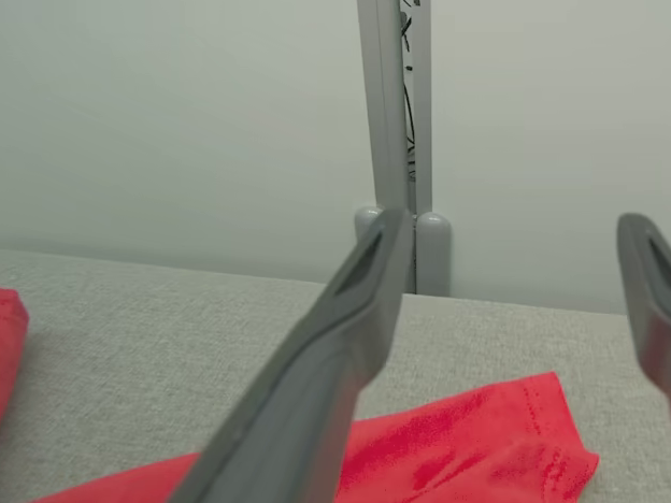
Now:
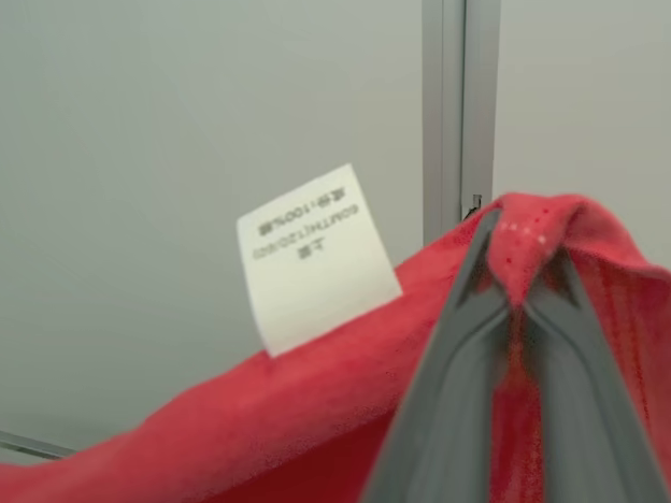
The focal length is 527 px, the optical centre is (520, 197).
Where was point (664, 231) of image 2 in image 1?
[611, 11]
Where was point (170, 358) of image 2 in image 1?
[91, 170]
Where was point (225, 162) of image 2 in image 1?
out of view
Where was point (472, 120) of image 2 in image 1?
out of view
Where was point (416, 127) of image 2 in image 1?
out of view
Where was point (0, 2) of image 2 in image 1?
out of view
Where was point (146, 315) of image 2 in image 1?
[54, 124]
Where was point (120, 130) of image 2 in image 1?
out of view
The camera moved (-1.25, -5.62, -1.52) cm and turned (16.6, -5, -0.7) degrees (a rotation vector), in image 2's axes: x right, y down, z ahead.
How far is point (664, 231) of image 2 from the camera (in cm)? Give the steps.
Match in image 1: (611, 11)
Lens distortion: small
Corrected for the turn = (611, 11) rotated by (-16.6, 5, 0.7) degrees = (654, 170)
Parallax in y = 170 − 231 = -61 px
Pixels from centre = 170 − 197 = -27 px
Depth = (focal length × move down − pixels from centre × move ahead) / parallax = (527 × (-5.62) − (-27) × (-1.52)) / (-61) = (-2961.74 − 41.04) / (-61) = -3002.78 / (-61) = 49.2 cm
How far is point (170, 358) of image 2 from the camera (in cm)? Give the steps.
Match in image 1: (91, 170)
Lens distortion: too large to triangulate
Depth by eye ≈ 62.2 cm
